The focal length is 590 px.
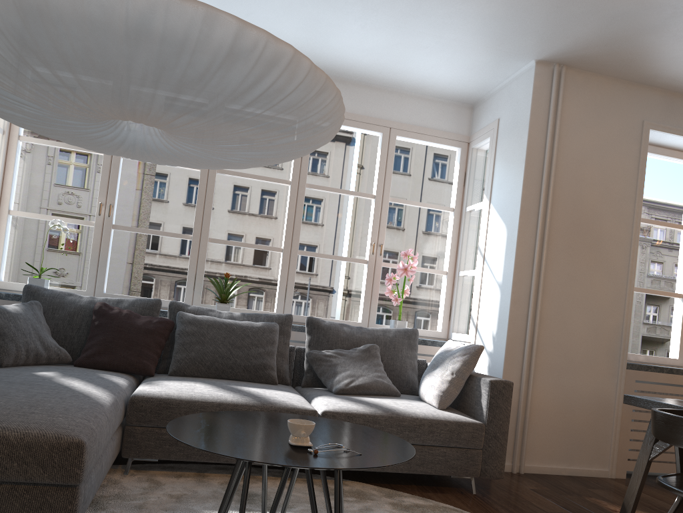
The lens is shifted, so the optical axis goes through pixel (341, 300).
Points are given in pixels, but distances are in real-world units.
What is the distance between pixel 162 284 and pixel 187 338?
57.5 meters

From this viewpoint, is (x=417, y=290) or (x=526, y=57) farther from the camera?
(x=417, y=290)

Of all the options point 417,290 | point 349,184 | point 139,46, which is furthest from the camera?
point 349,184

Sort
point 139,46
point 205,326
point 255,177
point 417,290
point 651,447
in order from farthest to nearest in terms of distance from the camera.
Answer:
point 417,290
point 255,177
point 205,326
point 651,447
point 139,46

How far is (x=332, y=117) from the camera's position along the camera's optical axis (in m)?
2.04

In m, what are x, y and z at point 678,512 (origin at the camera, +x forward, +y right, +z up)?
(2.53, 1.45, -0.91)

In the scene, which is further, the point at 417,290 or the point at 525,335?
the point at 417,290

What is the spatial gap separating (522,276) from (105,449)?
111 inches

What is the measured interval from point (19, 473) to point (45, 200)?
2458 inches

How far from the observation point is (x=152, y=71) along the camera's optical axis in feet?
5.24

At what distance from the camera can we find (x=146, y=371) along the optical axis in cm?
344

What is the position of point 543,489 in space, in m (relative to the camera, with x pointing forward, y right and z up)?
(3.58, 1.23, -1.15)

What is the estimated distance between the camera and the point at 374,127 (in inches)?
187

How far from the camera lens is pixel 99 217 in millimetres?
4266

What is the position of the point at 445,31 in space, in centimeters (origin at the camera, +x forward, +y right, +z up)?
(376, 67, 172)

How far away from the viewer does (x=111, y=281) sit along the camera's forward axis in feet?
188

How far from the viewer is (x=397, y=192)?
5498 centimetres

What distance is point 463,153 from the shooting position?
4.92 metres

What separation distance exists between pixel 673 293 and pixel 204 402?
368cm

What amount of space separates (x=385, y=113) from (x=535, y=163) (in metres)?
1.35

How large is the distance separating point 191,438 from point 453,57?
11.0ft

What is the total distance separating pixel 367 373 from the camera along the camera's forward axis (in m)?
3.71

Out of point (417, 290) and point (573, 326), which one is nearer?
point (573, 326)
